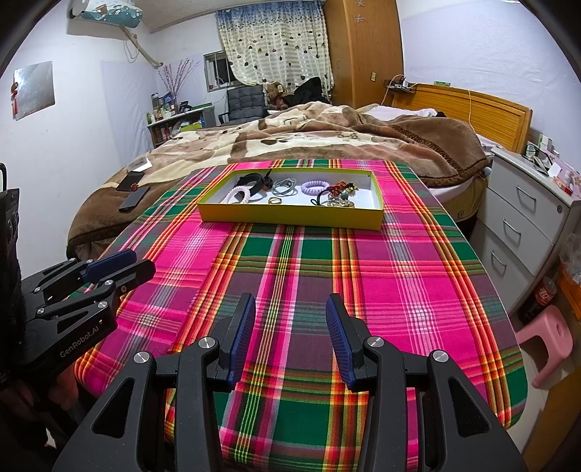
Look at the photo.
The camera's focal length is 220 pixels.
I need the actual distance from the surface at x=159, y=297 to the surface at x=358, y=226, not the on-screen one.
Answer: approx 27.2 centimeters
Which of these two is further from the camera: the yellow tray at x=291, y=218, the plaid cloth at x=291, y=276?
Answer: The more distant is the yellow tray.
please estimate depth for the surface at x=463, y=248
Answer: Looks like 24.5 centimeters.
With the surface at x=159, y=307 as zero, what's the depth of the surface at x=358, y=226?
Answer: Around 7.9 centimeters deeper.
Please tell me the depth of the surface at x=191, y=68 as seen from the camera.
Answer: 195.9 centimeters.
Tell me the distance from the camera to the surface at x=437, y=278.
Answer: I'd say 21.4 centimeters.
